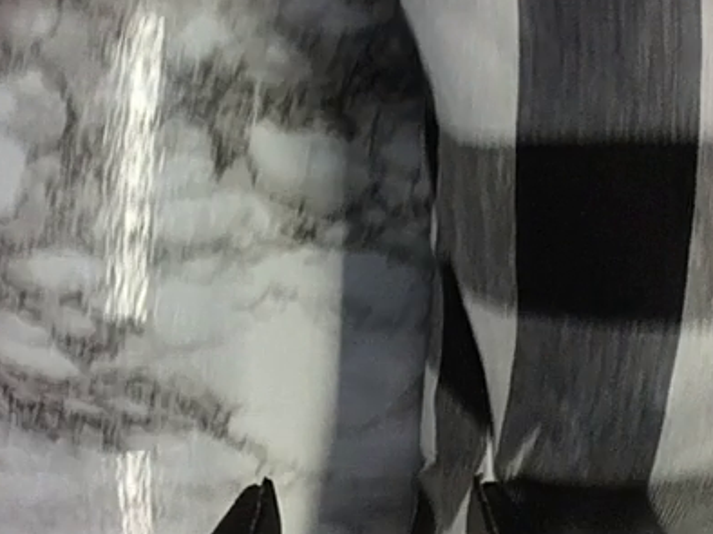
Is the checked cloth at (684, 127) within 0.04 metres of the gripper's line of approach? No.
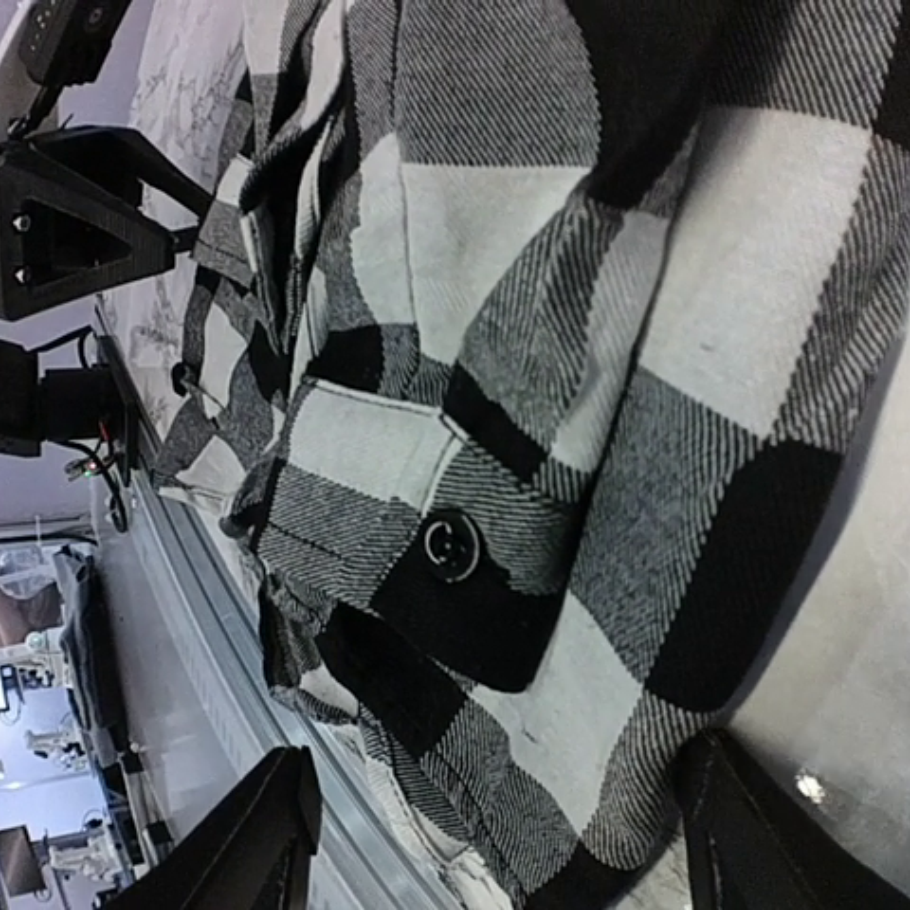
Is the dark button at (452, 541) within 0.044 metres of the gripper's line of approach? Yes.
